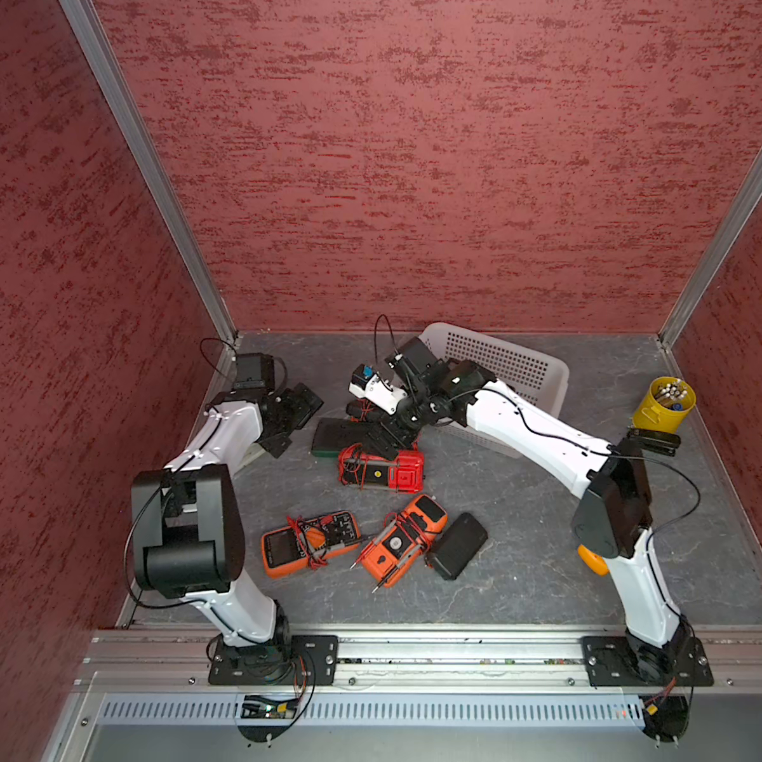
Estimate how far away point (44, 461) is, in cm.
66.9
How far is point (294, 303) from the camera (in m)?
1.195
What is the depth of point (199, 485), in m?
0.474
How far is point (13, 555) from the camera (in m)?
0.622
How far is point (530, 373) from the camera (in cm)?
108.4
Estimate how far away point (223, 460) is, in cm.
53.3
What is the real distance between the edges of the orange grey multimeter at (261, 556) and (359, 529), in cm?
17.6
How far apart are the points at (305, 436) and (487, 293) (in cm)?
56.5
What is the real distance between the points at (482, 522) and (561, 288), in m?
0.613
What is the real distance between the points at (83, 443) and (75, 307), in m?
0.220
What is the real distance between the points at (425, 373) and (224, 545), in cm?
33.6
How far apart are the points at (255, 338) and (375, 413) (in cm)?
45.1
